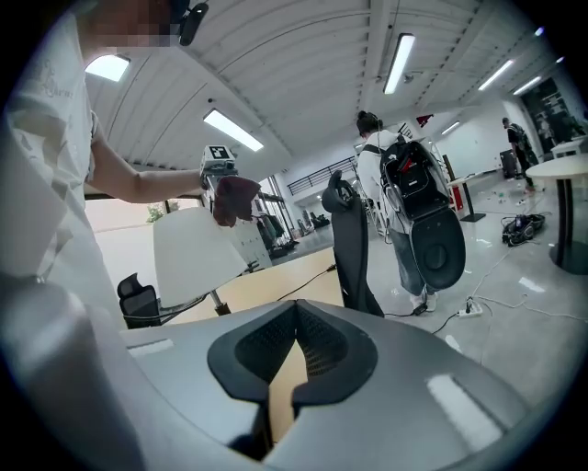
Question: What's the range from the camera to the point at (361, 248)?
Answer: 0.45 m

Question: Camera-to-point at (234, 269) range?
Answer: 0.23 m

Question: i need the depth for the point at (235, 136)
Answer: 1.66 m

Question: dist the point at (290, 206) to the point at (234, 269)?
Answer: 4.75 m

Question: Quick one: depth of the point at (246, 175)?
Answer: 3.67 m

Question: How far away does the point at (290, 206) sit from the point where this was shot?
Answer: 4.86 m

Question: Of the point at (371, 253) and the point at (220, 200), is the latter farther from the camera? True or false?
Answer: False

